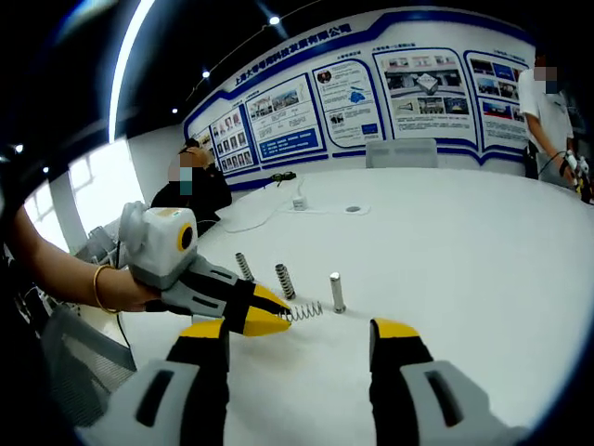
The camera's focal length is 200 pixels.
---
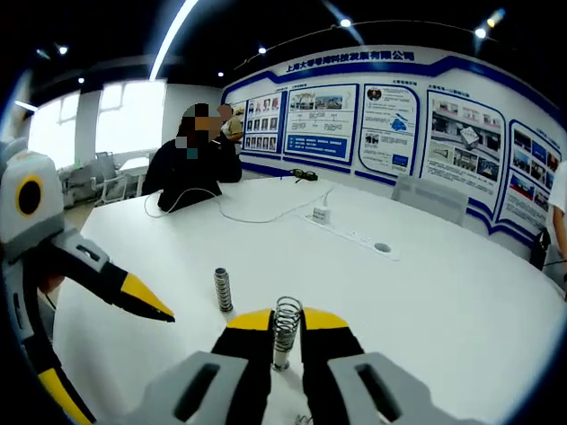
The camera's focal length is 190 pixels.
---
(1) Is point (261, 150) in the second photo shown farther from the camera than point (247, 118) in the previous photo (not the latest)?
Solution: yes
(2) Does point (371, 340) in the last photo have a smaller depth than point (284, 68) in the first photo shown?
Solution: yes
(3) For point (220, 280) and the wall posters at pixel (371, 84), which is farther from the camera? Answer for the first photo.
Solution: the wall posters at pixel (371, 84)
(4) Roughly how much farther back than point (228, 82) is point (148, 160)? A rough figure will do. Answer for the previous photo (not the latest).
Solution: 0.9 m
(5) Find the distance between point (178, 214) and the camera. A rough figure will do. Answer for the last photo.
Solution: 0.4 m
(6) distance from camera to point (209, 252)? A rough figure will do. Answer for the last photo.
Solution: 0.3 m
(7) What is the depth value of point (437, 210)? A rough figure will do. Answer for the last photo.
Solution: 0.7 m
